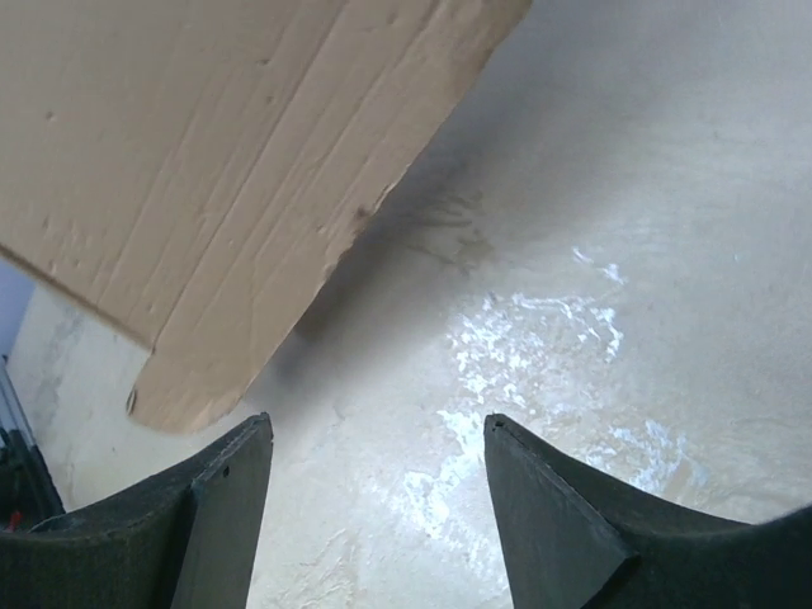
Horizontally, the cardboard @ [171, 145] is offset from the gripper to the left.
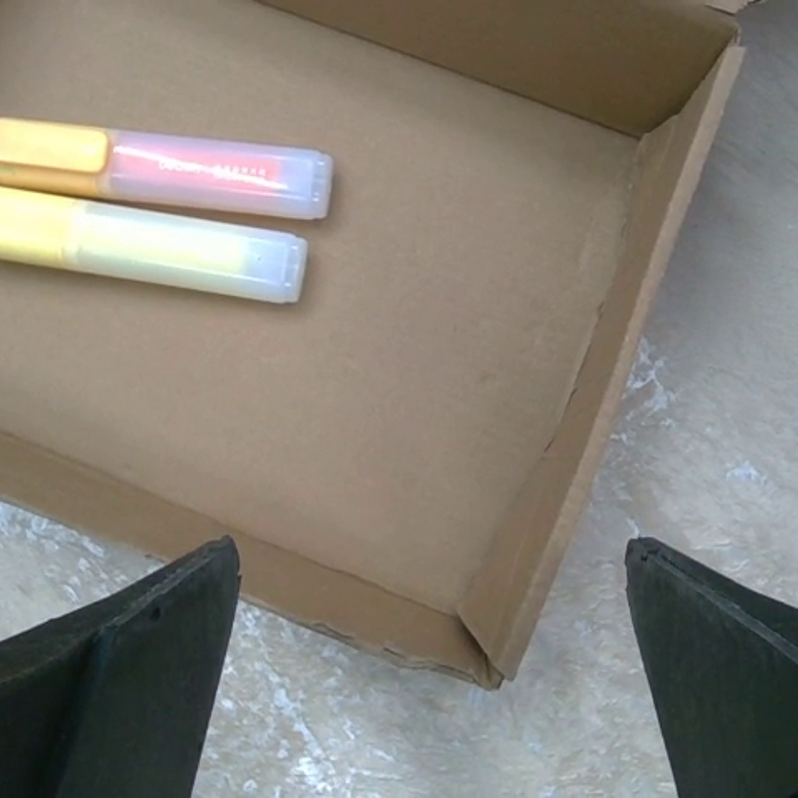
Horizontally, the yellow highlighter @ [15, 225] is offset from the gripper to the left.
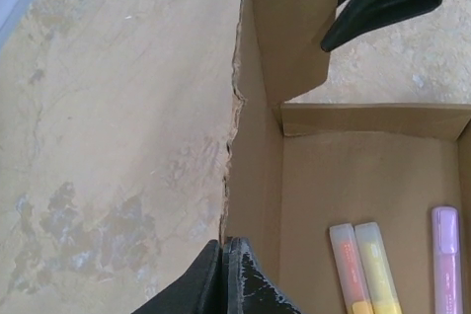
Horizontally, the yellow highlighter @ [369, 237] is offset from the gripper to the right.
